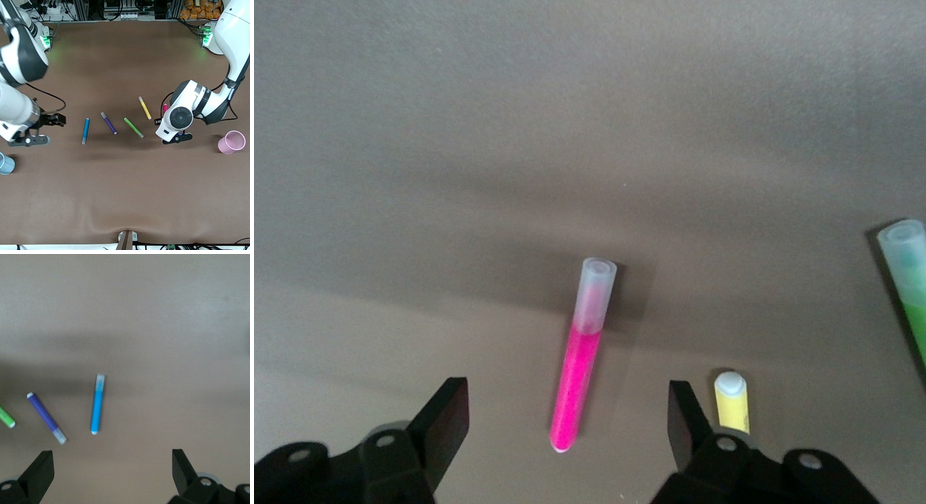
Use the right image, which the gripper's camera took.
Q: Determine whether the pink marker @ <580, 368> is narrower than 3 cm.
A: Yes.
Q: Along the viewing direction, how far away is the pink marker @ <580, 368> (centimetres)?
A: That's 21.2 cm.
